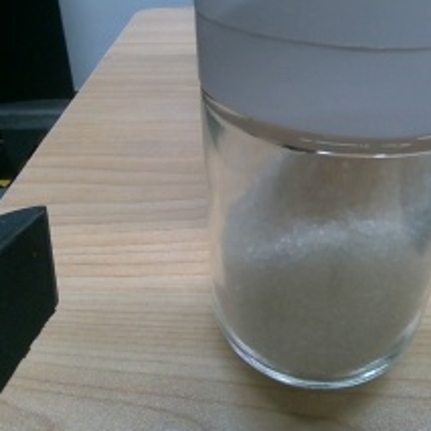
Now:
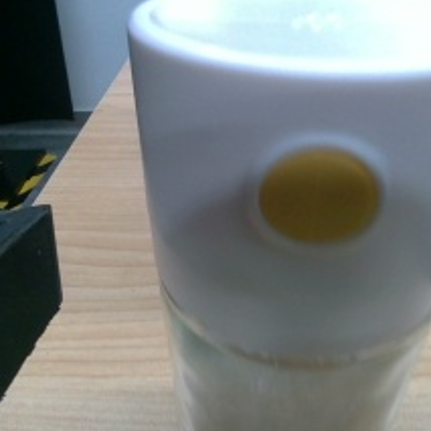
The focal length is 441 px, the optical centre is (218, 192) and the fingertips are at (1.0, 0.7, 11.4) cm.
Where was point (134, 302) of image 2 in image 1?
[155, 214]
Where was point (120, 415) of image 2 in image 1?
[148, 308]
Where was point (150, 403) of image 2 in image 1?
[178, 297]
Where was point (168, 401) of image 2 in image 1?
[196, 295]
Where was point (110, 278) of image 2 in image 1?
[129, 195]
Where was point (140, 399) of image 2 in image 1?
[168, 294]
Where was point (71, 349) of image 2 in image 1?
[95, 253]
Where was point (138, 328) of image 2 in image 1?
[162, 236]
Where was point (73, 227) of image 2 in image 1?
[88, 154]
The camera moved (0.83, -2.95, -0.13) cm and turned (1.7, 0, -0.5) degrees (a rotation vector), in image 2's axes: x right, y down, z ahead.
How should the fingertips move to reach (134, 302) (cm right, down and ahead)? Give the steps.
In image 1: (155, 214)
Lens distortion: small
With the camera's turn undone = (155, 214) rotated by (-1.7, 0, 0.5) degrees = (155, 227)
Shift in y = 227 - 302 = -75 px
Pixels from centre = 227 - 192 = 35 px
Depth = (focal length * move down - pixels from centre * move ahead) / shift = (441 * (-2.95) - 35 * (-0.13)) / (-75) = (-1300.95 - (-4.55)) / (-75) = -1296.4 / (-75) = 17.3 cm
Right of the camera = (x - centre x) * depth / focal length = (134 - 218) * 17.3 / 441 = -3.3 cm
Down from the camera = (y - centre y) * depth / focal length = (302 - 192) * 17.3 / 441 = 4.3 cm
From the fingertips = (right, down, depth) - fingertips = (-3.3, 4.3, 17.3) - (1.0, 0.7, 11.4) = (-4.3, 3.6, 5.9) cm
Between the fingers? no
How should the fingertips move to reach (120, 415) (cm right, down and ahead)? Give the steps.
In image 1: (148, 308)
Lens distortion: small
With the camera's turn undone = (148, 308) rotated by (-1.7, 0, 0.5) degrees = (146, 321)
Shift in y = 321 - 415 = -94 px
Pixels from centre = 321 - 192 = 129 px
Depth = (focal length * move down - pixels from centre * move ahead) / shift = (441 * (-2.95) - 129 * (-0.13)) / (-94) = (-1300.95 - (-16.77)) / (-94) = -1284.18 / (-94) = 13.7 cm
Right of the camera = (x - centre x) * depth / focal length = (120 - 218) * 13.7 / 441 = -3.0 cm
Down from the camera = (y - centre y) * depth / focal length = (415 - 192) * 13.7 / 441 = 6.9 cm
From the fingertips = (right, down, depth) - fingertips = (-3.0, 6.9, 13.7) - (1.0, 0.7, 11.4) = (-4.0, 6.2, 2.3) cm
Between the fingers? no
